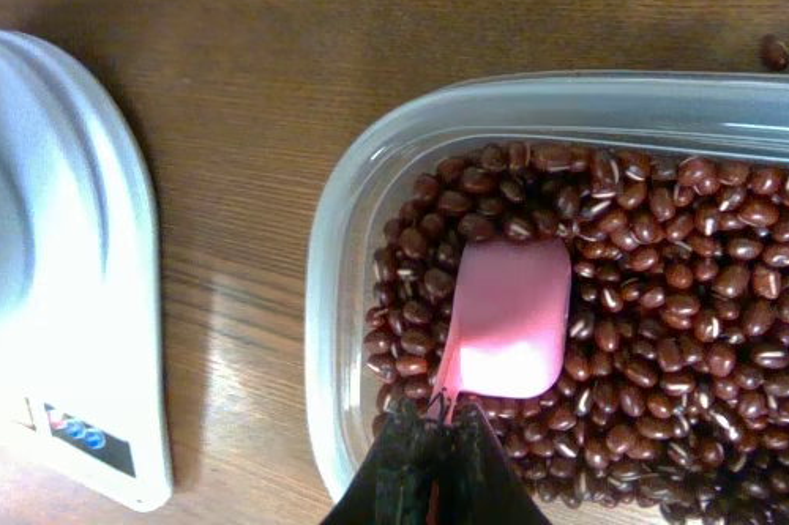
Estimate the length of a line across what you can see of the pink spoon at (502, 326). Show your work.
Real span ≈ 3.5 cm
Edges: (496, 396), (511, 244)
Span in the image = √((511 - 496)² + (396 - 244)²) = 153 px
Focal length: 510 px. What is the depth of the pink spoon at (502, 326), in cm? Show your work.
Distance from the camera = focal length · real span / span in the image = 510 · 3.5 / 153 = 11.7 cm
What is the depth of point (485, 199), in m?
0.119
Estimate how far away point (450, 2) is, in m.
0.167
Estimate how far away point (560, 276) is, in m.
0.118
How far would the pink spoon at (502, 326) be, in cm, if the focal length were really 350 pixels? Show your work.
Distance from the camera = focal length · real span / span in the image = 350 · 3.5 / 153 = 8.0 cm
